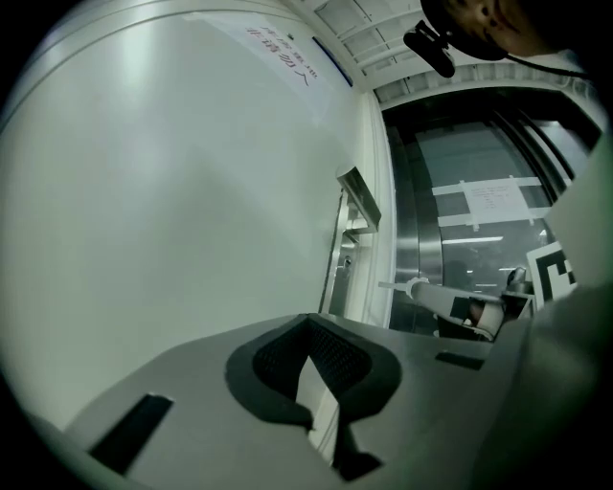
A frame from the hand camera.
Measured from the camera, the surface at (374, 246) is 0.281 metres away.
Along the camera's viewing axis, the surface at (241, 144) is 0.125 metres out.
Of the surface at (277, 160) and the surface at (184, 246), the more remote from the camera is the surface at (277, 160).
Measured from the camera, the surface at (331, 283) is 0.208 metres away.
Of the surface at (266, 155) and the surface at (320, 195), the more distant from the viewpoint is the surface at (320, 195).
